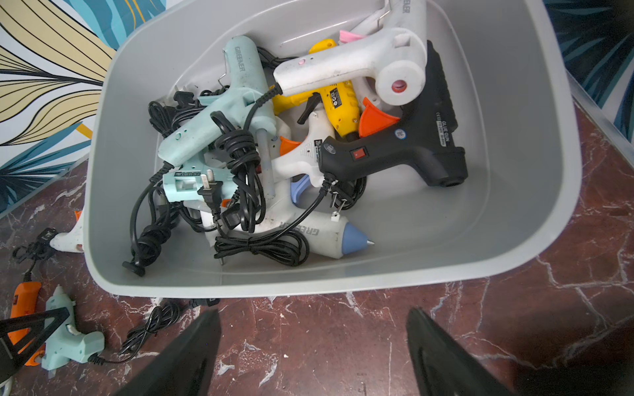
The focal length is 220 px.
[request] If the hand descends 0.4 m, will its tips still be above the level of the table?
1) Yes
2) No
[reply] 2)
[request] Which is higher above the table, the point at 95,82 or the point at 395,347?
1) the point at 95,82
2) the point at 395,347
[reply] 1)
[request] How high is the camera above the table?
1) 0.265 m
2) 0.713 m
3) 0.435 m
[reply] 1)
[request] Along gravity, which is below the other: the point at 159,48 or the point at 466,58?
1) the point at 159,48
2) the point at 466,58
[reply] 2)
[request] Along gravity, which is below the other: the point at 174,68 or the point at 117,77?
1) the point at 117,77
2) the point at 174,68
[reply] 2)
